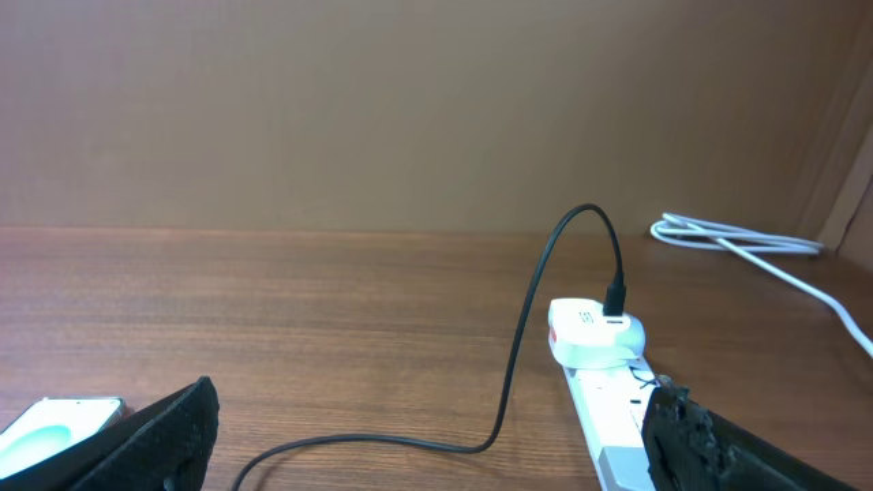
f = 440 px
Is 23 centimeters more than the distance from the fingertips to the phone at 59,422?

no

